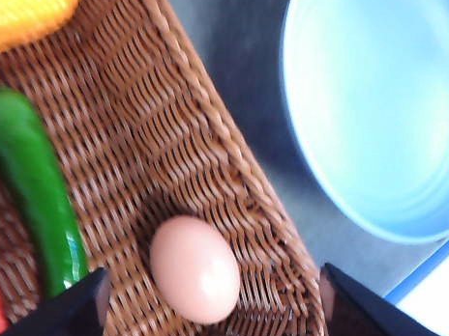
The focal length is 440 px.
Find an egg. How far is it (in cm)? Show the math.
Pixel: (194, 269)
Endpoints: (169, 219), (220, 321)
Size in the image = sqrt((220 - 169)^2 + (321 - 219)^2) = 114 px
Actual size ≈ 6.0 cm
Depth = focal length * actual size / size in the image = 440 * 6.0 / 114 = 23.2 cm
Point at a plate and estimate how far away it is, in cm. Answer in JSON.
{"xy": [383, 85], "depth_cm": 37.4}
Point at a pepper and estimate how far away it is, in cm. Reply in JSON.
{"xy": [30, 182], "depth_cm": 20.9}
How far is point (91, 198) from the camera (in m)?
0.247
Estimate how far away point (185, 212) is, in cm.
26.2
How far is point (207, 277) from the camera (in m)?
0.226
